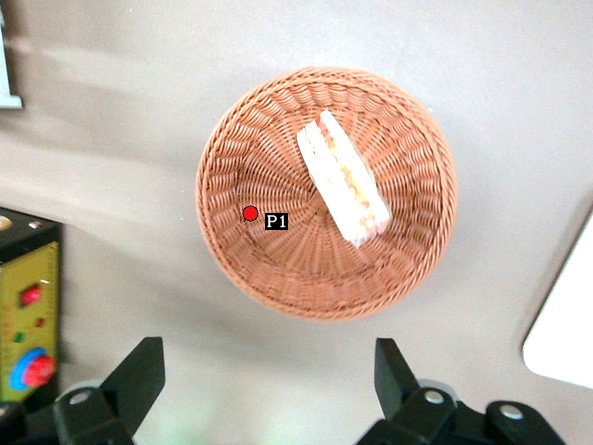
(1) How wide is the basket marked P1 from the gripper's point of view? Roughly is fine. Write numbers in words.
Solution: twenty-nine centimetres
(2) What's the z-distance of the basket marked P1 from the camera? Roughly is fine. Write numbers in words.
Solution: forty-six centimetres
